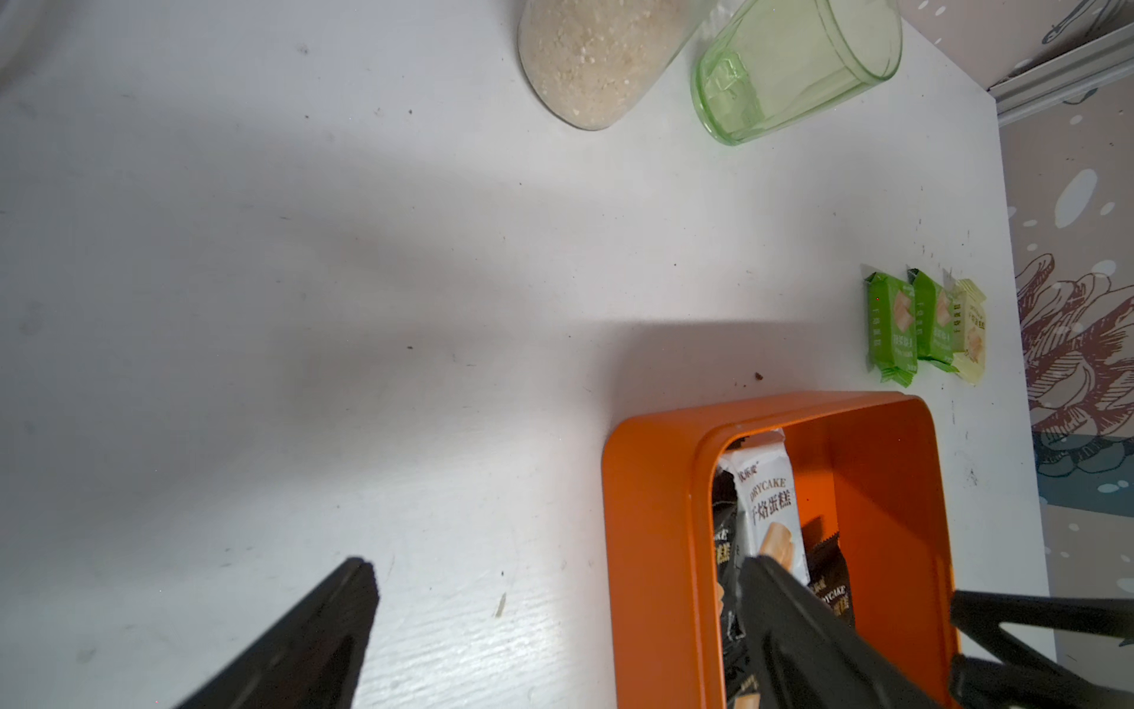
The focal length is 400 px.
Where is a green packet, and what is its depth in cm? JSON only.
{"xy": [931, 296], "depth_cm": 34.1}
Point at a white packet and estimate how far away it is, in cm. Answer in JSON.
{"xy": [758, 464], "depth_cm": 18.4}
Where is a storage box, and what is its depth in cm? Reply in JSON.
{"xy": [860, 439], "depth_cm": 25.2}
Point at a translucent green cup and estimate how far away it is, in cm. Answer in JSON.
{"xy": [797, 55], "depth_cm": 18.2}
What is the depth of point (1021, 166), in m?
0.537
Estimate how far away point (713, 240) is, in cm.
23.4
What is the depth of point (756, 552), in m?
0.176
